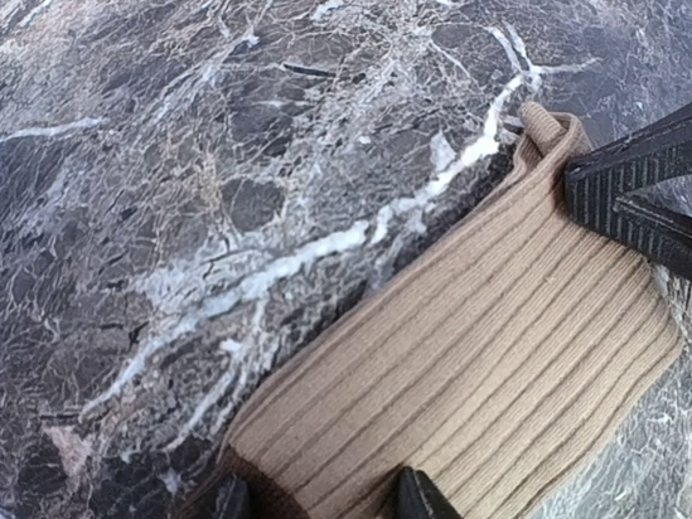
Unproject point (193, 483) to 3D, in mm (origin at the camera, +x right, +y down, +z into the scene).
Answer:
(-38, 57, 95)

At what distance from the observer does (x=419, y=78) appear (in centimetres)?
13.5

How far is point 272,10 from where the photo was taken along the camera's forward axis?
0.135m

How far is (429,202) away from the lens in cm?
12.4

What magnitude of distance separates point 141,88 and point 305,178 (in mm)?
62

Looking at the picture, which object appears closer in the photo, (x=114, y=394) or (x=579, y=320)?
(x=114, y=394)

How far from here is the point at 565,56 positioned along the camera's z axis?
0.499 feet

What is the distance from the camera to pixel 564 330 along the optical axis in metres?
0.117

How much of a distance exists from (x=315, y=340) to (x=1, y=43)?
0.544ft

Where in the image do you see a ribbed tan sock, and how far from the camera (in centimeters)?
[475, 363], 10.9 centimeters

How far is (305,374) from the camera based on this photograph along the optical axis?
102 mm

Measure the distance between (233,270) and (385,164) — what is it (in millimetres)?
53

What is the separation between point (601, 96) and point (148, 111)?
0.562 ft

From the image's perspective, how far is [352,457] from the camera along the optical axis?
98 millimetres

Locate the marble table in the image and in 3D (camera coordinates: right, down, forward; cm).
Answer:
(148, 149), at (-5.8, -3.3, 11.5)

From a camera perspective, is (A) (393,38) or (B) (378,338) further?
(A) (393,38)

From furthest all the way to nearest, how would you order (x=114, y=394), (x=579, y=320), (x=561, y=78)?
(x=561, y=78) → (x=579, y=320) → (x=114, y=394)

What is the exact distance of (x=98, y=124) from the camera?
0.115 m

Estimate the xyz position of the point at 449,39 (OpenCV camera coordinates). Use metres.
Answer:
(0.039, -0.080, 0.143)
